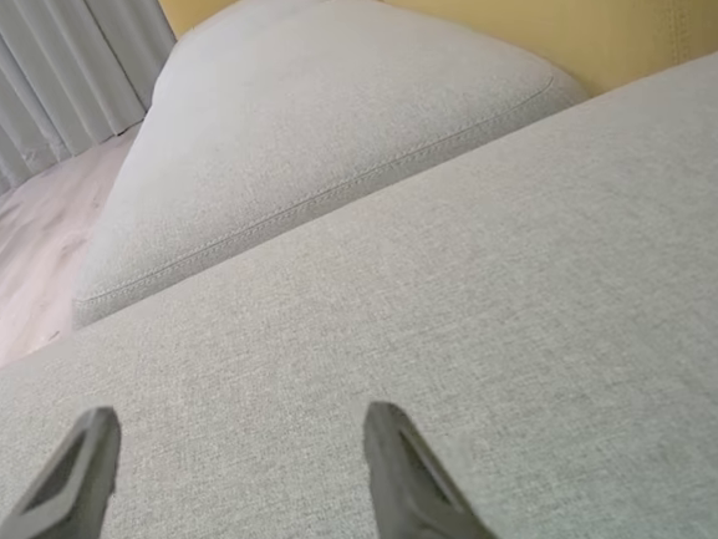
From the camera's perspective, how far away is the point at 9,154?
346.9cm

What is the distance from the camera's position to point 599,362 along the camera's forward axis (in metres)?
0.224

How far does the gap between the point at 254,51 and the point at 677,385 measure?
114.3cm

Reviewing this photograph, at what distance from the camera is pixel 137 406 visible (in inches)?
11.17

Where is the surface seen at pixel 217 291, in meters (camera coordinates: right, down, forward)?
(-0.089, 0.013, 0.382)

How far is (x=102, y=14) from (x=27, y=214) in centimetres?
128.6

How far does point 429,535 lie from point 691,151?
0.305 meters

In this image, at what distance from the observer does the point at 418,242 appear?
1.109ft

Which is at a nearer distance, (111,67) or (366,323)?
(366,323)

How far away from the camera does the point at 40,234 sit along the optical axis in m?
2.312

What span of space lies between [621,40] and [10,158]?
3704 millimetres

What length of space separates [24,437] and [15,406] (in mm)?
51

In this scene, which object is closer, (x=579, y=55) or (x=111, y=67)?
(x=579, y=55)

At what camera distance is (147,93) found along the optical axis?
3519 millimetres

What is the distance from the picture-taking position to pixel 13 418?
323mm

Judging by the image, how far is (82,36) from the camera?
10.923 ft

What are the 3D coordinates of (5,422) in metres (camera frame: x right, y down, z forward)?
(-0.208, 0.088, 0.324)

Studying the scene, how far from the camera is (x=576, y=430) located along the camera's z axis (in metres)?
0.202

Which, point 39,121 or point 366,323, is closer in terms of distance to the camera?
point 366,323

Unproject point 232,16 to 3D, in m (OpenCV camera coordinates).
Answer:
(-0.420, -0.816, 2.104)

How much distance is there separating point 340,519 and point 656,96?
33.3 cm

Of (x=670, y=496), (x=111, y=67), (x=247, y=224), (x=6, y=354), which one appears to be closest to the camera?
(x=670, y=496)

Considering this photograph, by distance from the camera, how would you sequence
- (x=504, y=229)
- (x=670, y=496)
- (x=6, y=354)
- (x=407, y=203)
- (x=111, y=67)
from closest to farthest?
(x=670, y=496), (x=504, y=229), (x=407, y=203), (x=6, y=354), (x=111, y=67)
